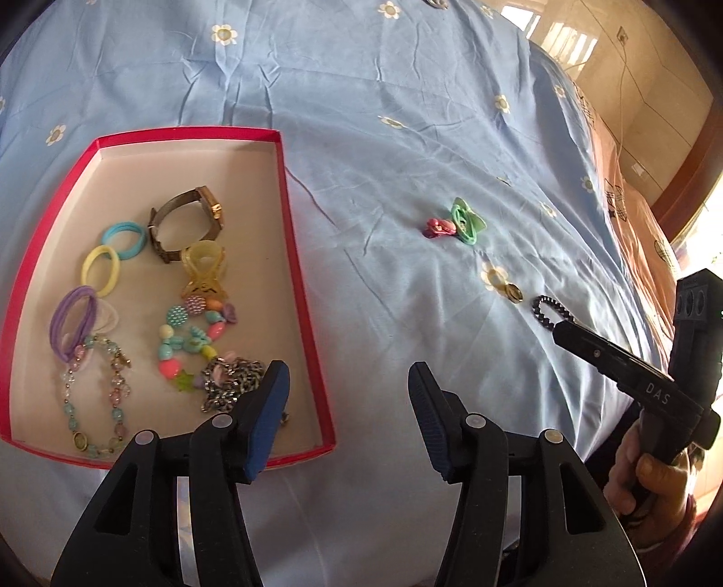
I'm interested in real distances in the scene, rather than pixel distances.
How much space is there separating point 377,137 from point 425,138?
0.345ft

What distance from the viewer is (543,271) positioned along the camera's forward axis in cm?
28.8

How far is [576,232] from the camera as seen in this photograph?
421mm

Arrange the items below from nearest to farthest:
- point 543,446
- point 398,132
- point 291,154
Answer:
point 543,446 < point 291,154 < point 398,132

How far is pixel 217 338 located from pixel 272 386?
0.08 meters

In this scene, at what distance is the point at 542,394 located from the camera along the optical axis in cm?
17.1

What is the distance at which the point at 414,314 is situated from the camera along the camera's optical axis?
19.8 centimetres

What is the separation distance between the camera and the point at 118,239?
156 millimetres

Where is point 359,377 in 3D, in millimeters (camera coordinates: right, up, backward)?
(6, -49, -163)

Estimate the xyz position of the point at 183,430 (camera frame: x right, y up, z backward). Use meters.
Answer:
(-0.088, -0.071, -0.118)

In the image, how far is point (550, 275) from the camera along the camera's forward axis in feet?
0.95

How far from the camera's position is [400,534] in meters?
0.11

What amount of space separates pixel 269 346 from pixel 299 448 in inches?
2.44

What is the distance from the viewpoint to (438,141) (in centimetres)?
40.7

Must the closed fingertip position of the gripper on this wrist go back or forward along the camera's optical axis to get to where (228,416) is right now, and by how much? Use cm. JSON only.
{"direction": "back", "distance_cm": 5.4}

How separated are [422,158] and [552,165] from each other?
512mm

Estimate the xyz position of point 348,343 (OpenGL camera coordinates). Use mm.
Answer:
(0, -30, -174)

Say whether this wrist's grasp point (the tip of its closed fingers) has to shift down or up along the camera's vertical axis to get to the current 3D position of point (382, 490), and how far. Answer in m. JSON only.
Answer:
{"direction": "down", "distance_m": 0.071}

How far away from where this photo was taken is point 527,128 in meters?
0.50

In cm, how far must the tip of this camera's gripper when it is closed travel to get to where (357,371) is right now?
3.7

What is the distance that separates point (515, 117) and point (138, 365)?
78.9 cm

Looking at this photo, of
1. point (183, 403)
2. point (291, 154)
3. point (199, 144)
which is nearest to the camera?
point (183, 403)

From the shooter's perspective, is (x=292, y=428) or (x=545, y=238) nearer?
(x=292, y=428)

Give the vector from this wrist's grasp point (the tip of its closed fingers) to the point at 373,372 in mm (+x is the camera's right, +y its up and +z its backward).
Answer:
(16, -12, -37)

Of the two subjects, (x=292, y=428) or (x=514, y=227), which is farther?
(x=514, y=227)

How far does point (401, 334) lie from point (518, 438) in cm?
12.1

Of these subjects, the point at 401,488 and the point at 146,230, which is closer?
the point at 401,488
